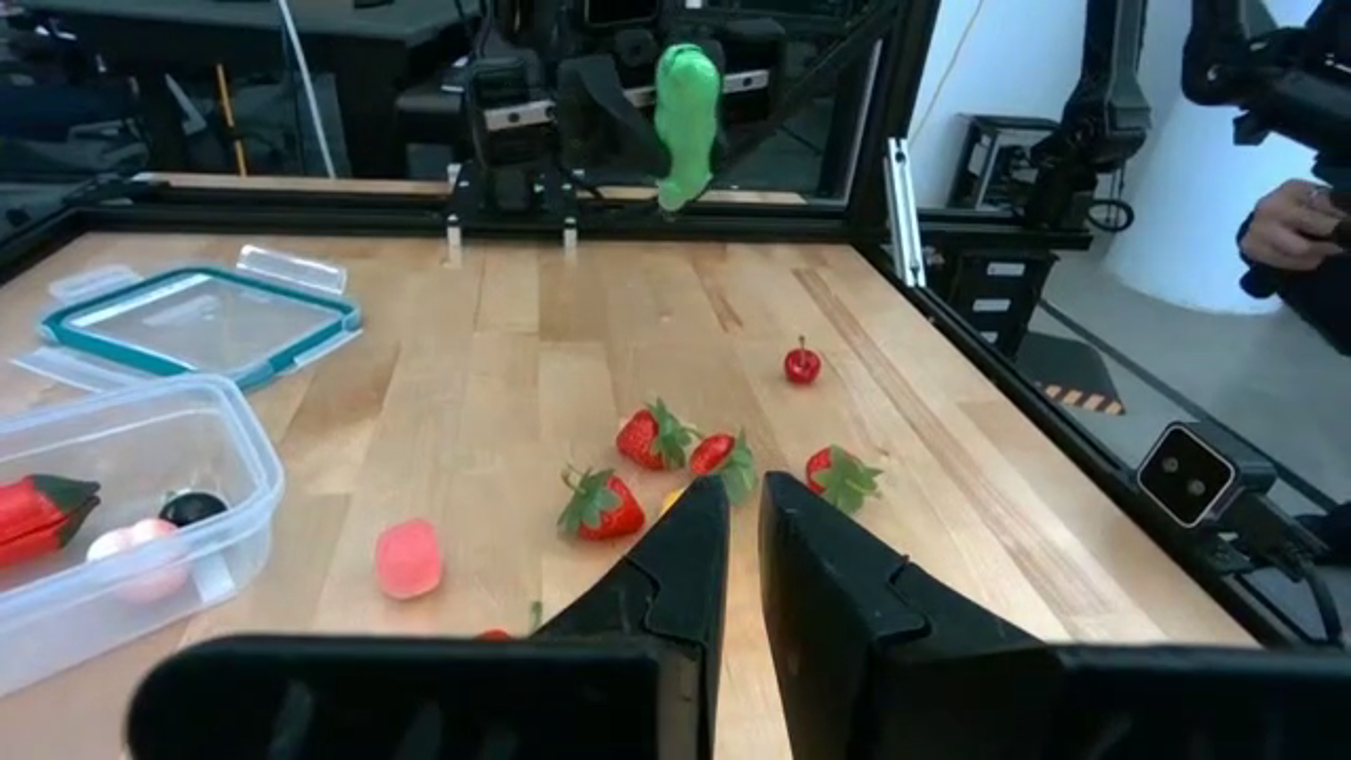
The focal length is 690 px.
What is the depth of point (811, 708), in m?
0.076
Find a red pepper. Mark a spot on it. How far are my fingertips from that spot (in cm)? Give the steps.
Where the fingertips would meet: at (745, 506), depth ≈ 11.0 cm
Red pepper: at (49, 503), depth ≈ 28.4 cm
Ahead = object depth − fingertip depth = 28.4 − 11.0 = 17.4 cm
Right of the fingertips ≈ -27.6 cm
Down from the fingertips ≈ 3.0 cm
Distance = √(ahead² + right² + down²) = √(17.4² + (-27.6)² + 3.0²) = 32.8 cm
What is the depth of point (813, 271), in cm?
66.0
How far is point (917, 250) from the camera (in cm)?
64.9
